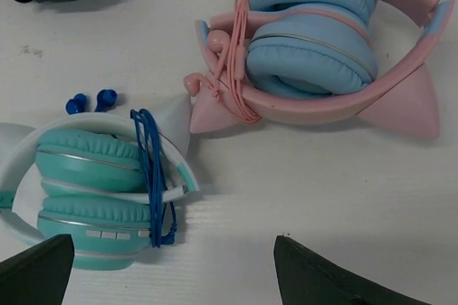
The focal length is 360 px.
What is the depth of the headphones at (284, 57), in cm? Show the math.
Real span: about 14.3 cm
Opposite edges: (203, 56), (424, 61)
Apparent span = sqrt((424 - 203)^2 + (61 - 56)^2) = 221 px
Distance = focal length * real span / apparent span = 360 * 14.3 / 221 = 23.3 cm
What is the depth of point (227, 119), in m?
0.269
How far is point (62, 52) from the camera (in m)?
0.338
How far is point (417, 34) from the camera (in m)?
0.276
